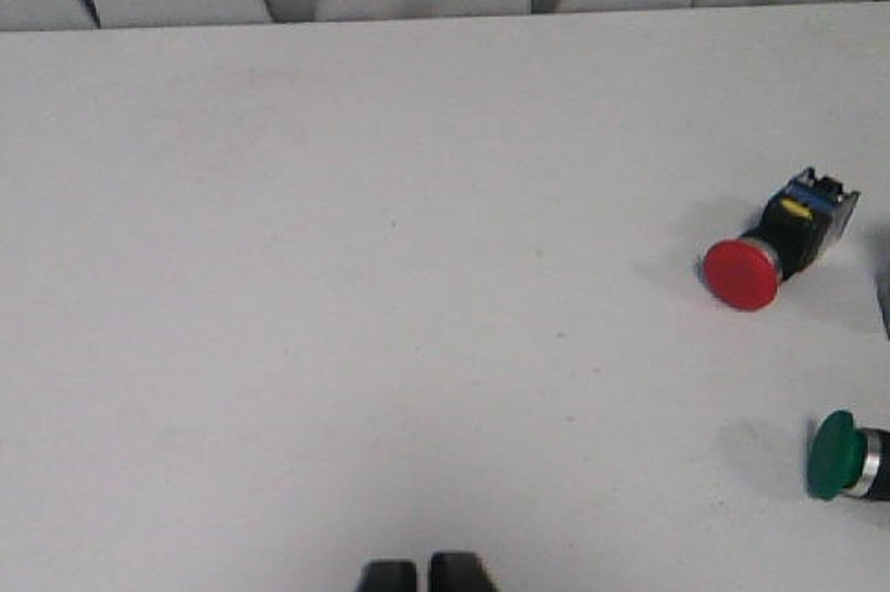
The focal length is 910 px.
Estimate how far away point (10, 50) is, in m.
0.589
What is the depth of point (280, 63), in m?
0.573
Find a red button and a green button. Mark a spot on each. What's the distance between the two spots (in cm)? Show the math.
Red button: at (741, 272), depth: about 43.0 cm
Green button: at (839, 444), depth: about 35.7 cm
Difference in the image plane: about 7.8 cm
Depth difference = 43.0 - 35.7 = 7.3 cm
Total distance = sqrt(difference in the image plane^2 + depth difference^2) = sqrt(7.8^2 + 7.3^2) = 10.7 cm
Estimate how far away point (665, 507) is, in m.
0.392
